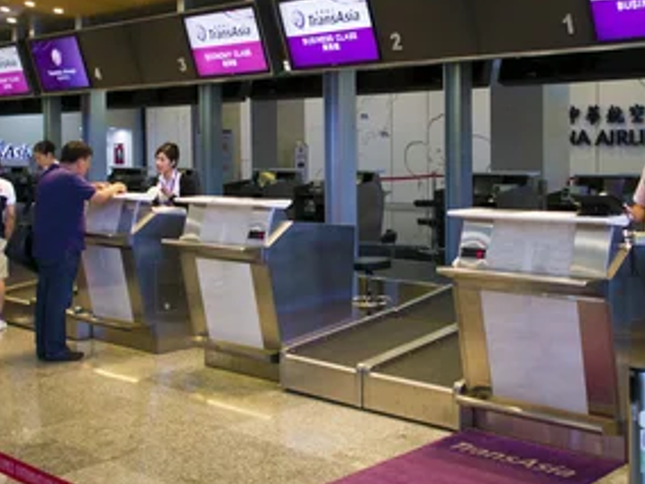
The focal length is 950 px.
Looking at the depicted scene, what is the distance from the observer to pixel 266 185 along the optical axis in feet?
41.2

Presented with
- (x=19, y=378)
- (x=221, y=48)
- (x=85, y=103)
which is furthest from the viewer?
(x=85, y=103)

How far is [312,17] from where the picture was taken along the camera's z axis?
25.4 ft

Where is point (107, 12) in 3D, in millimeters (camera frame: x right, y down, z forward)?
(-2454, -2635, 10958)

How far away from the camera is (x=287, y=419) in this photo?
5789 mm

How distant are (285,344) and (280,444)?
4.67 ft

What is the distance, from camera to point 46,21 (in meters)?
11.8

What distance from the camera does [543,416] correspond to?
16.7ft

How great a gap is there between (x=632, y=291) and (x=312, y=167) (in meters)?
16.7

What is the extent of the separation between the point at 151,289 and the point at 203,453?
2.75 m

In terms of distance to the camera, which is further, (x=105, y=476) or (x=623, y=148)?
(x=623, y=148)

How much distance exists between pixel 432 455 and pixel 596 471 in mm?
846

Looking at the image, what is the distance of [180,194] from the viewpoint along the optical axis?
32.2 feet

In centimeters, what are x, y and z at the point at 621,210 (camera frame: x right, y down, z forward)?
(238, -25, 746)

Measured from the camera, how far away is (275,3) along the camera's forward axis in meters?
8.02

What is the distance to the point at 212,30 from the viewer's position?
348 inches

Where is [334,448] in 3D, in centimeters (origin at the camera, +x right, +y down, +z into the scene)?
(7, 111, 521)

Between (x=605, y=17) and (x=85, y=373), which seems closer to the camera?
(x=605, y=17)

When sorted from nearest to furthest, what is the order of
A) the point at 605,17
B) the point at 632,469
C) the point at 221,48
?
the point at 632,469, the point at 605,17, the point at 221,48

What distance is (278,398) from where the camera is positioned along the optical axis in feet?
20.6

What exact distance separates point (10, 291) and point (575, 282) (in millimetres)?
7312

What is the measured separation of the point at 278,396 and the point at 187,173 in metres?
4.33
